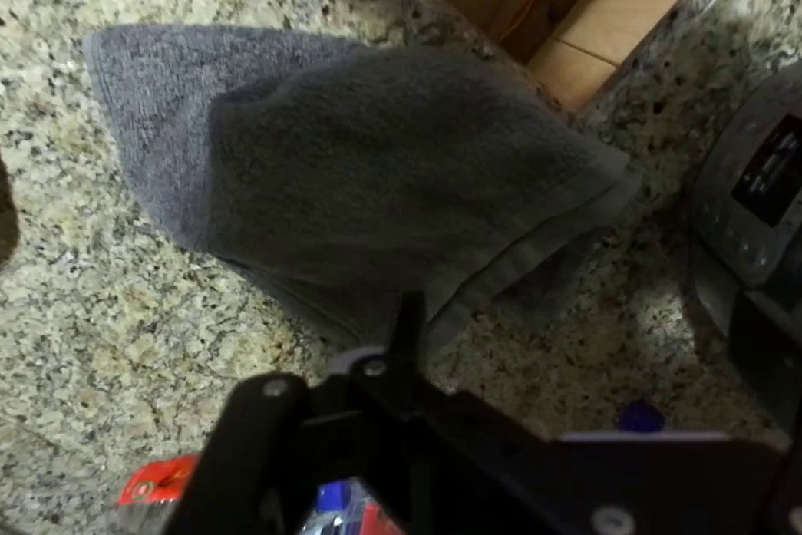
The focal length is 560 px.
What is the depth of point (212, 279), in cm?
41.8
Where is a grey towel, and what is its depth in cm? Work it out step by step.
Location: (382, 167)
Endpoints: (125, 171), (620, 213)
Span in pixels = sqrt((620 - 125)^2 + (213 - 171)^2) = 497 px
Actual span: about 29.9 cm
Distance from the camera = focal length * actual span / span in pixels = 560 * 29.9 / 497 = 33.7 cm
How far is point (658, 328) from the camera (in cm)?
44.0
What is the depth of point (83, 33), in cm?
34.9
